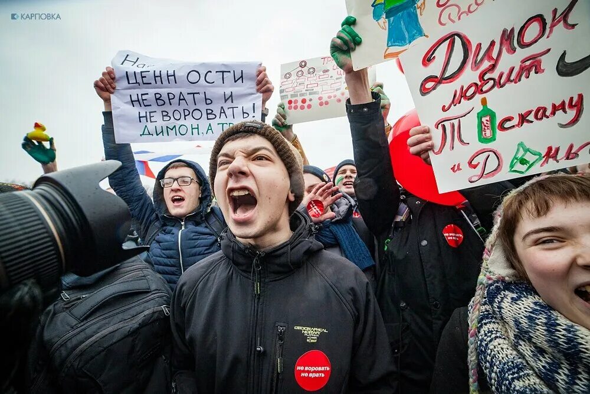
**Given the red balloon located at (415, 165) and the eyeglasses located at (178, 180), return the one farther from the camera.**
The eyeglasses.

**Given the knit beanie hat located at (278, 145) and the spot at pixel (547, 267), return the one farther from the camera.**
The knit beanie hat located at (278, 145).

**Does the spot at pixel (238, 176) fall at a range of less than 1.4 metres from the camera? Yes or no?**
Yes.

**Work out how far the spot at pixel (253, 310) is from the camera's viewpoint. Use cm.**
Approximately 70.6 centimetres.

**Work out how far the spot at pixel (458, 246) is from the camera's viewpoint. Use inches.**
Approximately 34.1 inches.

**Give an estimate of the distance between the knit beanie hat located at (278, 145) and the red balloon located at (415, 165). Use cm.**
Approximately 38.3 centimetres.

